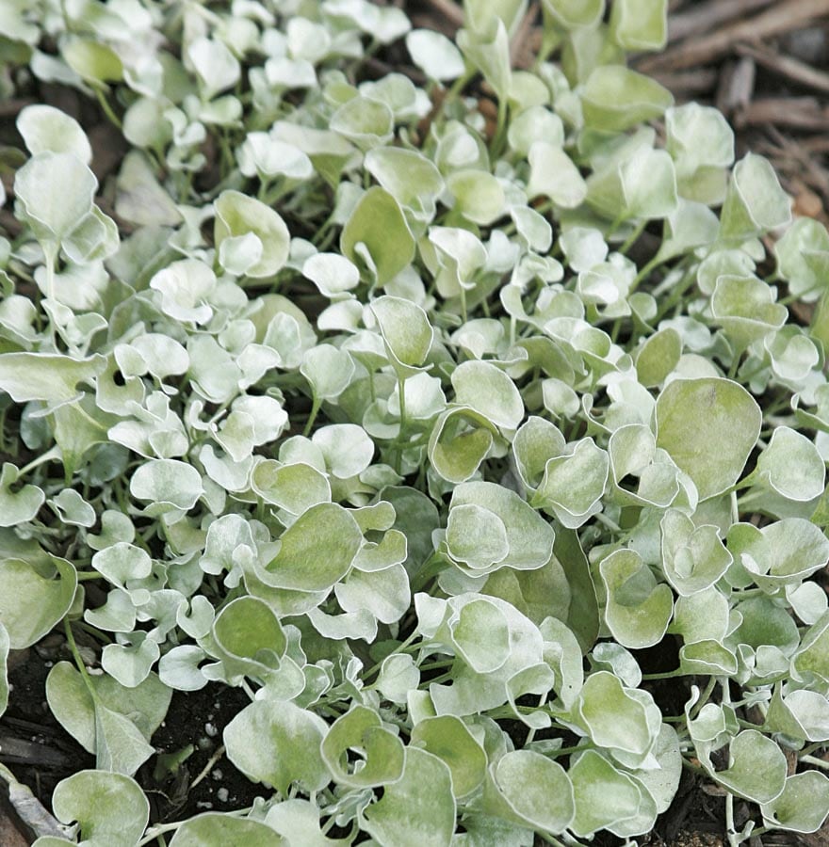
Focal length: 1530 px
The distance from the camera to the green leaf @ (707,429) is 35 cm.
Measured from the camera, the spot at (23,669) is 34 cm away.
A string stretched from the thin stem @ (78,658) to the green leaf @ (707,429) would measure 15 cm.
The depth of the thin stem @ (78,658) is 33 cm.
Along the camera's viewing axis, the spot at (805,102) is 49 cm out.
